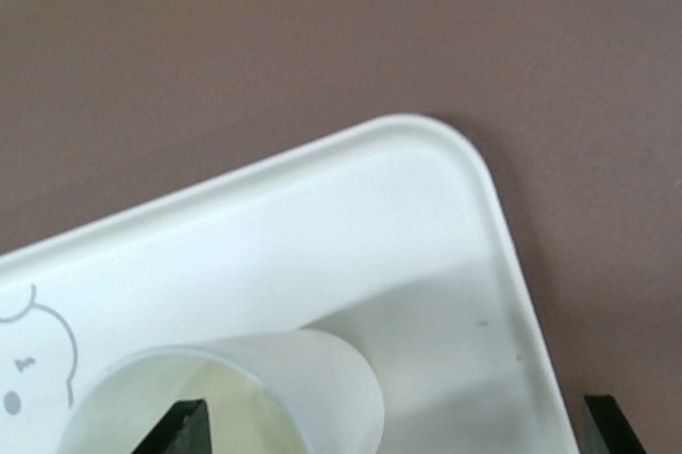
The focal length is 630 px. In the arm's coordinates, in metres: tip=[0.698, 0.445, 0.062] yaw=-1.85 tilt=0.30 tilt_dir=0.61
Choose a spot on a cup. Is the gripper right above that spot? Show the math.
Cup: pixel (293, 399)
Spot straight below the gripper: (446, 358)
Error right in the image: about -0.025 m
Error up in the image: about 0.003 m
Image right, in the arm's axes = (cos(yaw), sin(yaw)) = (cos(-1.85), sin(-1.85)) = (-0.276, -0.961)
Image up, in the arm's axes = (-sin(yaw), cos(yaw)) = (0.961, -0.276)
Move = error right * image right + error up * image up = -0.025 * (-0.276, -0.961) + 0.003 * (0.961, -0.276) = (0.010, 0.023) m
New position = tip + move = (0.698, 0.445) + (0.010, 0.023) = (0.708, 0.468) m
Distance to move = sqrt(0.010^2 + 0.023^2) = 0.025 m
Lined up (within 0.02 m)? 0.025 >= 0.02, so no
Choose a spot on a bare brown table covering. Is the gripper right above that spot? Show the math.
Bare brown table covering: pixel (673, 0)
Spot straight below the gripper: (446, 358)
Error right in the image: about 0.082 m
Error up in the image: about 0.123 m
Image right, in the arm's axes = (cos(yaw), sin(yaw)) = (cos(-1.85), sin(-1.85)) = (-0.276, -0.961)
Image up, in the arm's axes = (-sin(yaw), cos(yaw)) = (0.961, -0.276)
Move = error right * image right + error up * image up = 0.082 * (-0.276, -0.961) + 0.123 * (0.961, -0.276) = (0.096, -0.113) m
New position = tip + move = (0.698, 0.445) + (0.096, -0.113) = (0.794, 0.332) m
Distance to move = sqrt(0.096^2 + (-0.113)^2) = 0.148 m
Lined up (within 0.02 m)? 0.148 >= 0.02, so no
